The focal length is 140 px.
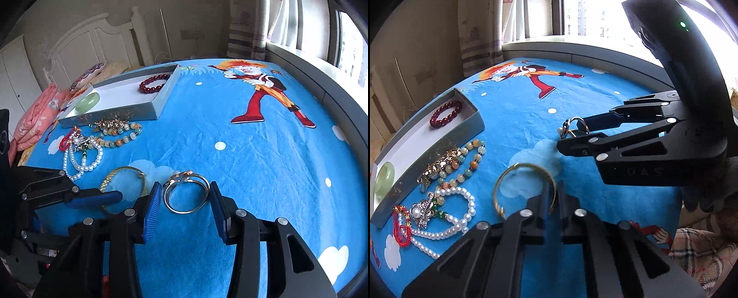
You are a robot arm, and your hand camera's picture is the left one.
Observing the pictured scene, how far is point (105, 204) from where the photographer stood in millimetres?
120

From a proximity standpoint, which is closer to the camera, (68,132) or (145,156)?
(145,156)

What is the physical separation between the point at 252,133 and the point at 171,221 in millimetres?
139

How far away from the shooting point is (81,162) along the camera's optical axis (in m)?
0.179

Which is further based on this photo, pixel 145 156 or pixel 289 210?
pixel 145 156

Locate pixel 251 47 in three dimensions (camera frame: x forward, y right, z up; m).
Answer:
(0.546, 0.356, 0.563)

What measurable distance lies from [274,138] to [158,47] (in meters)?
1.146

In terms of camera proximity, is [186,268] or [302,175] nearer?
[186,268]

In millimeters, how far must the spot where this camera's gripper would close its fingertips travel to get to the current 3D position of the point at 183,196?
6

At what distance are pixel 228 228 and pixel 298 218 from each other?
0.289 feet

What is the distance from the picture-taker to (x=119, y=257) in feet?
0.145

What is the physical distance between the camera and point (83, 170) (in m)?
0.161

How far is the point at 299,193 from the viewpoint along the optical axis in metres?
0.106

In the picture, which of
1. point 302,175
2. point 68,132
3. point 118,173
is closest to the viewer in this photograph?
point 302,175

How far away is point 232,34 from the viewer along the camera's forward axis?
1.870 ft

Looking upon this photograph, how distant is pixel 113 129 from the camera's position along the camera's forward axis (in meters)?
0.201

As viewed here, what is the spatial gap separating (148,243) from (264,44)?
68.9cm

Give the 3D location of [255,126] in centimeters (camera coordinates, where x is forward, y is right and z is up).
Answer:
(17.0, 9.4, 3.4)

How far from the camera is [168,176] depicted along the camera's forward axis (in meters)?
0.145

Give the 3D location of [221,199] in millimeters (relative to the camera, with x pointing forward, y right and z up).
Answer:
(93, 25, -34)

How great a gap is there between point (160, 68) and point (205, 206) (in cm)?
31.5

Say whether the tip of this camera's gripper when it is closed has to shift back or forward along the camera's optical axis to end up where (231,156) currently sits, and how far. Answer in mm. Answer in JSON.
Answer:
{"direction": "forward", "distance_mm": 19}

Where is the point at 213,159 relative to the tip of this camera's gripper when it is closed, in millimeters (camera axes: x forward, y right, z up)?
(20, 29, 28)

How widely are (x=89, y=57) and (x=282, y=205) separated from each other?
5.247 ft

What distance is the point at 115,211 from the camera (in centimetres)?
12.7

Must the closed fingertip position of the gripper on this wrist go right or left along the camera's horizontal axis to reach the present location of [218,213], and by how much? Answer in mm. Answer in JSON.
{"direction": "right", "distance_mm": 21}

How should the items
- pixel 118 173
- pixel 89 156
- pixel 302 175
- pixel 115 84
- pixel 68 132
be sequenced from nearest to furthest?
1. pixel 302 175
2. pixel 118 173
3. pixel 89 156
4. pixel 68 132
5. pixel 115 84
